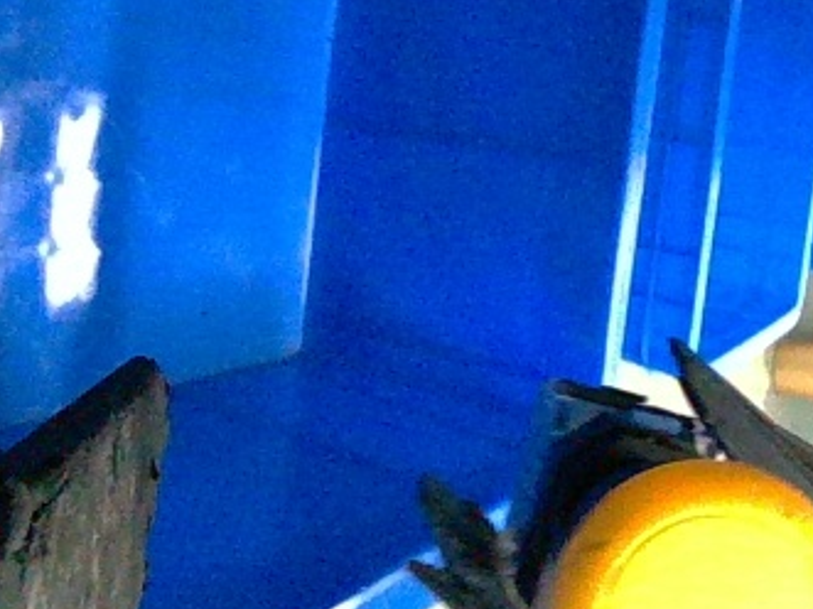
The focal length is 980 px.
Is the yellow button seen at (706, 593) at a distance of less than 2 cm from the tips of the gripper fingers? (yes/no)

No

